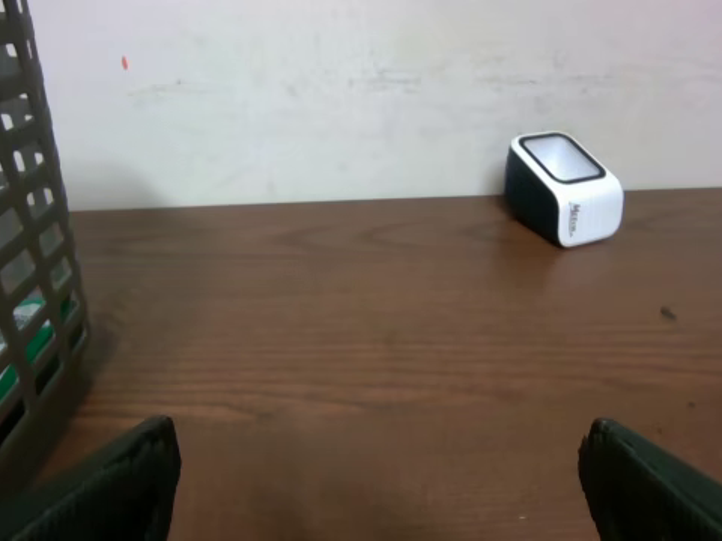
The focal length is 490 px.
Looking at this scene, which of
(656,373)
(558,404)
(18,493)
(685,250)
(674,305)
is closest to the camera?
(18,493)

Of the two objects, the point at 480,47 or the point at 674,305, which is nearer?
the point at 674,305

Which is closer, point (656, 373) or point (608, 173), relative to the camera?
point (656, 373)

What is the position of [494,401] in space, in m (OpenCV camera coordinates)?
(0.088, 0.087, 0.321)

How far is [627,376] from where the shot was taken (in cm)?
33.9

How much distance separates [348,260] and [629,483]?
41.0 cm

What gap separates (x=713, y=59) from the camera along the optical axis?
1.794ft

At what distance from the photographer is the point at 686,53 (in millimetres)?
540

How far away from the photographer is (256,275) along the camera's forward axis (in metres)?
0.461

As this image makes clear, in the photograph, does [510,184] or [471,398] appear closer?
[471,398]

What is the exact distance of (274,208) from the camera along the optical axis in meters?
0.585

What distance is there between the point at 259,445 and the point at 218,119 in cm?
37.9

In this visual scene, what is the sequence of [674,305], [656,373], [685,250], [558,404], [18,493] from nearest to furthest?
1. [18,493]
2. [558,404]
3. [656,373]
4. [674,305]
5. [685,250]

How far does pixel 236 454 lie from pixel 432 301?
0.670 feet

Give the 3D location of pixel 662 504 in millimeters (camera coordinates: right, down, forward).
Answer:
(43, 33, 68)

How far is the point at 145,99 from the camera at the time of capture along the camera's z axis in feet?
1.731

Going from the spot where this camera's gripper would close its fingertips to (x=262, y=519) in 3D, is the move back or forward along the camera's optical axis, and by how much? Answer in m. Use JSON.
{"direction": "forward", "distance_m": 0.161}

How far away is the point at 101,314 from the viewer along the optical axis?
412 mm

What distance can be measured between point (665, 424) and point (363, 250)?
0.977 feet

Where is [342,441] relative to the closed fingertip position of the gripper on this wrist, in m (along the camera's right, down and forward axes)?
(-0.014, 0.070, 0.203)

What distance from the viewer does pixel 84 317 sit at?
1.144 ft

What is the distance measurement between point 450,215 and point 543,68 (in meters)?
0.194

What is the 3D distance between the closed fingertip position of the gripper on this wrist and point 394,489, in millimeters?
196

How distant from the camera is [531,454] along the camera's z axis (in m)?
0.286

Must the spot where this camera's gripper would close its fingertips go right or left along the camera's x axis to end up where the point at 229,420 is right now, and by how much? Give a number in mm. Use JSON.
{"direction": "left", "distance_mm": 86}

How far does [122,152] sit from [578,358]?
0.512 meters

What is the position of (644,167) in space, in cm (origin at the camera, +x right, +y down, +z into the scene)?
(36.4, -13.2, 61.1)
